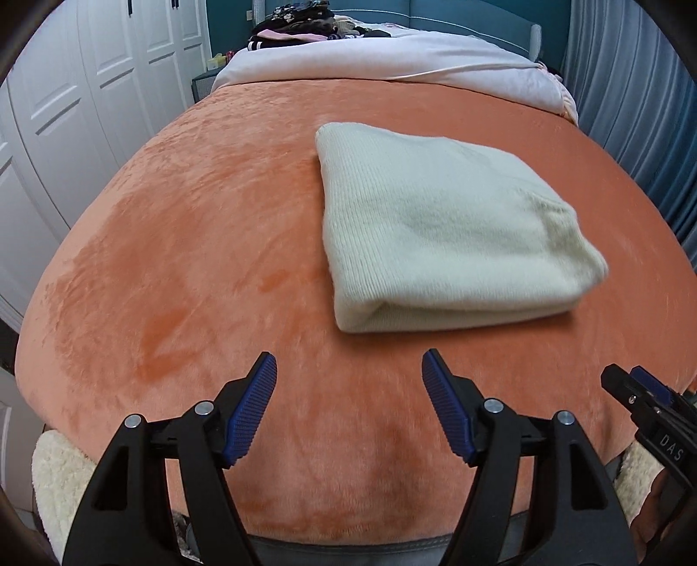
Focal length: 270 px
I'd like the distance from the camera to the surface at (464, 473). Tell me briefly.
13.2 centimeters, roughly.
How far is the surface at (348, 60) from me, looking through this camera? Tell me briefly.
65.4 centimeters, roughly.
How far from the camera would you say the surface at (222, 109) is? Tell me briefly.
Roughly 51.3 centimeters from the viewpoint.
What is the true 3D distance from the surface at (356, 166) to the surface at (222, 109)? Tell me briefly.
approx 55.8 centimeters
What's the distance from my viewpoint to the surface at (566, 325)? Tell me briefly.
Its depth is about 19.7 centimeters.
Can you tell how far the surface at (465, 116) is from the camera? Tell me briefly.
It's about 52.1 centimeters away.
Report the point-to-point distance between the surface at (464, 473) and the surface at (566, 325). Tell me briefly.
Around 17.5 centimeters.
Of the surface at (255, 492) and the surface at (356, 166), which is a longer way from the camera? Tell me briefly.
The surface at (356, 166) is more distant.
